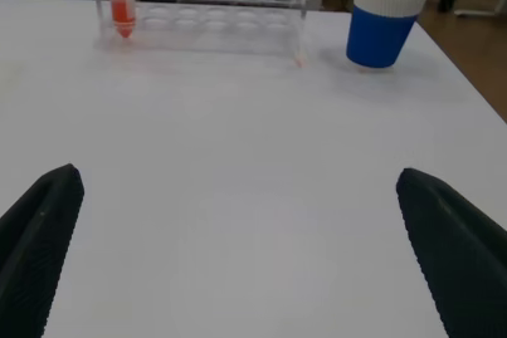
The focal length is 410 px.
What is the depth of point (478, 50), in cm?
226.6
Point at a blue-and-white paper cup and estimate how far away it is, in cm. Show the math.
Pixel: (386, 9)
Edges: (352, 16), (413, 24)
Apparent span = √((413 - 352)² + (24 - 16)²) = 62 px
Actual span ≈ 6.5 cm
Distance from the camera = focal length · actual span / apparent span = 410 · 6.5 / 62 = 43.0 cm
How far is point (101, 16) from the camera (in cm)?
49.5
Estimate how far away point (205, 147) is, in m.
0.37
